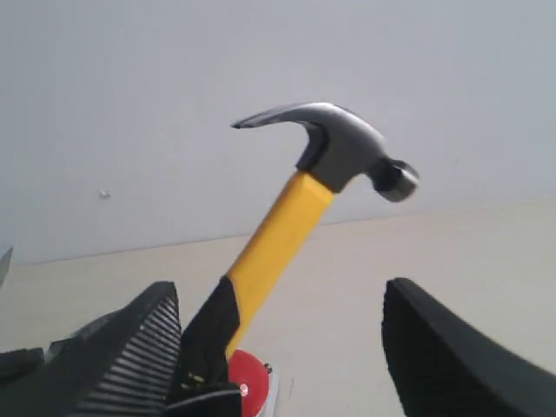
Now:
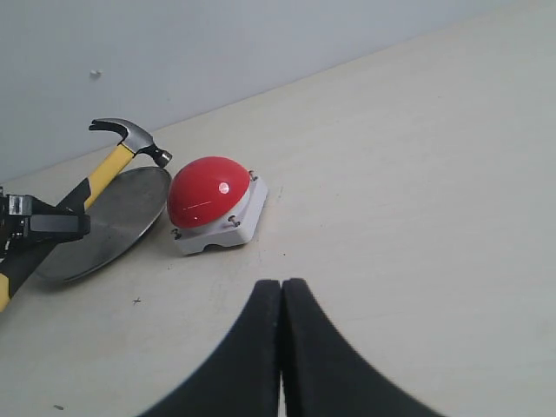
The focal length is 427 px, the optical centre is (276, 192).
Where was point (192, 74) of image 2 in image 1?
[201, 209]
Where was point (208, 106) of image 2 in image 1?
[210, 235]
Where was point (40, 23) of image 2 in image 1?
[58, 148]
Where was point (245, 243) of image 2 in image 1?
out of view
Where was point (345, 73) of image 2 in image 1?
[347, 236]
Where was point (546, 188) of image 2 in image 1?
out of view
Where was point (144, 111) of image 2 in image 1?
[146, 231]
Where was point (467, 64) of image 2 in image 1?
[461, 269]
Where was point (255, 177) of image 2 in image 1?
[270, 369]
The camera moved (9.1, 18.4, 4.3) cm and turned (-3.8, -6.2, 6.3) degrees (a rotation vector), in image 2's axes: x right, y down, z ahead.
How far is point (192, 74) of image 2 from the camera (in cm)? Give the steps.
In image 1: (201, 209)
Lens distortion: small
Without the rotation = (201, 209) rotated by (3.8, 6.2, -6.3) degrees = (249, 186)
Parallax in y = 186 - 74 = 112 px
Pixels from centre = 186 - 192 = -6 px
Depth = (focal length * move down - pixels from centre * move ahead) / parallax = (427 * 18.4 - (-6) * 4.3) / 112 = (7856.8 - (-25.8)) / 112 = 7882.6 / 112 = 70.4 cm
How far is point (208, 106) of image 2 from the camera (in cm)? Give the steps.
In image 1: (210, 235)
Lens distortion: small
Without the rotation = (210, 235) rotated by (3.8, 6.2, -6.3) degrees = (260, 211)
Parallax in y = 211 - 106 = 105 px
Pixels from centre = 211 - 192 = 19 px
Depth = (focal length * move down - pixels from centre * move ahead) / parallax = (427 * 18.4 - 19 * 4.3) / 105 = (7856.8 - 81.7) / 105 = 7775.1 / 105 = 74.0 cm
